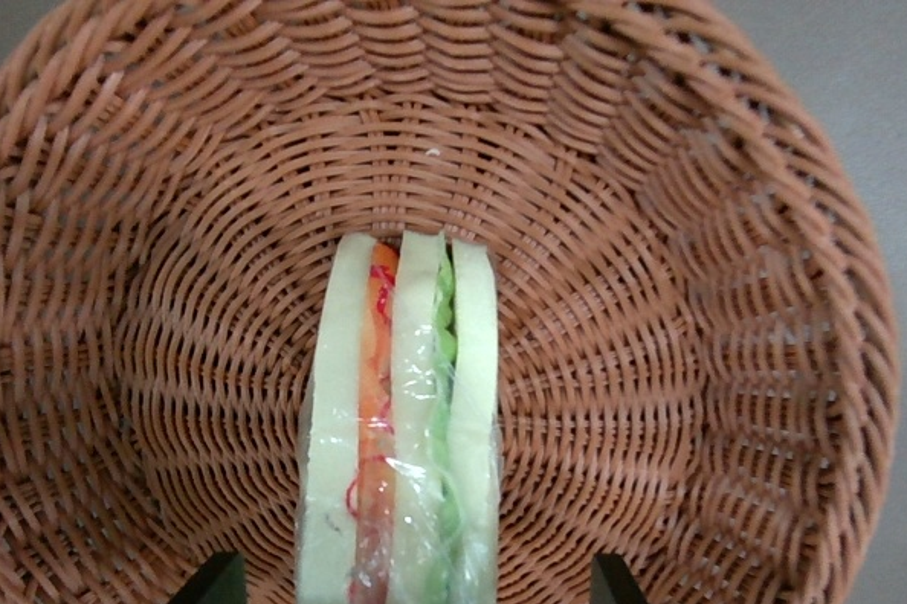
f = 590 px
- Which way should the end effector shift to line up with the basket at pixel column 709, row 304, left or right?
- Right.
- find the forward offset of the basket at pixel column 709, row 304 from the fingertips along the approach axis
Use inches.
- About 1.5 inches.
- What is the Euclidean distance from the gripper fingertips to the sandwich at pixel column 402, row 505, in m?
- About 0.028 metres.
